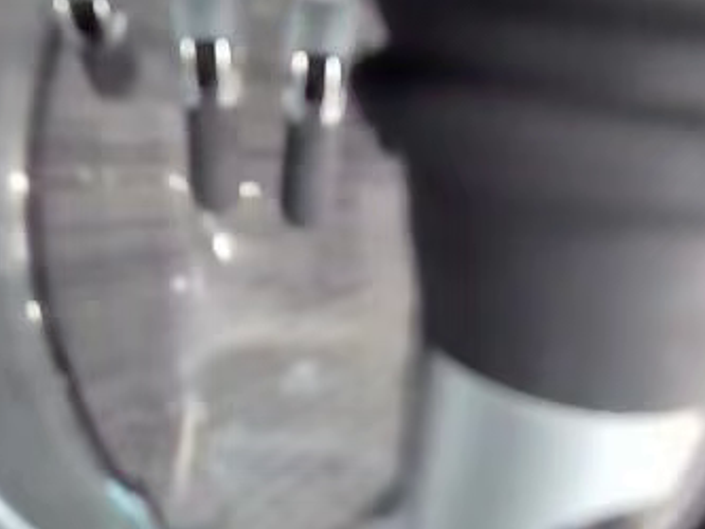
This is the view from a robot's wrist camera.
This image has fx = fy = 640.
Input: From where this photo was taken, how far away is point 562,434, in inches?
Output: Roughly 2.5 inches.
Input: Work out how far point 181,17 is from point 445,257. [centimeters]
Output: About 11.4 centimeters.
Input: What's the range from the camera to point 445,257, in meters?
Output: I'd estimate 0.063 meters.
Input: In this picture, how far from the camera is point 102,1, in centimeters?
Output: Estimated at 13.7 centimeters.
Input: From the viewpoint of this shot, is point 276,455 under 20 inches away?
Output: yes
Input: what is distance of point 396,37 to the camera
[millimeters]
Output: 57 millimeters or so.
